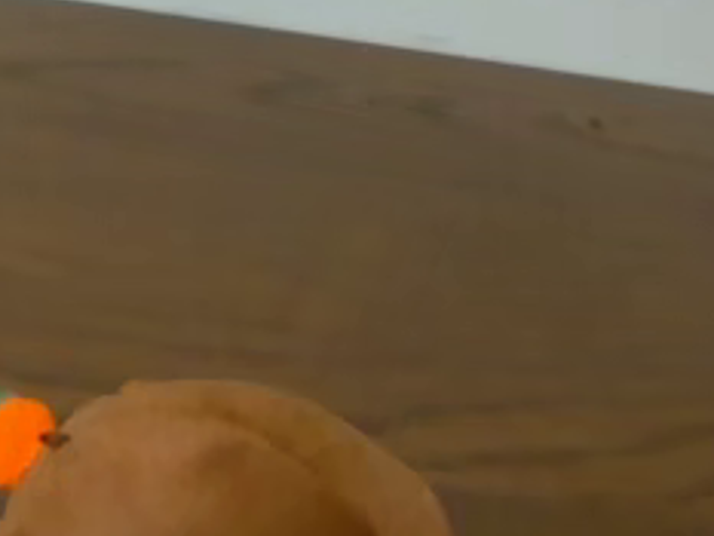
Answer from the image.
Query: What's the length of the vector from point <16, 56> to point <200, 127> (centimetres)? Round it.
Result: Approximately 11 cm
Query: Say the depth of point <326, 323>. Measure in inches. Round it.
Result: Approximately 15 in
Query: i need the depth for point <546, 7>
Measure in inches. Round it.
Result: Approximately 23 in
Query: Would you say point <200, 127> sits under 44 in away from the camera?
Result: Yes
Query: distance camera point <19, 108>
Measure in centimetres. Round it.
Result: Approximately 47 cm
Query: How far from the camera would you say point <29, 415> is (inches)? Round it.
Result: Approximately 10 in
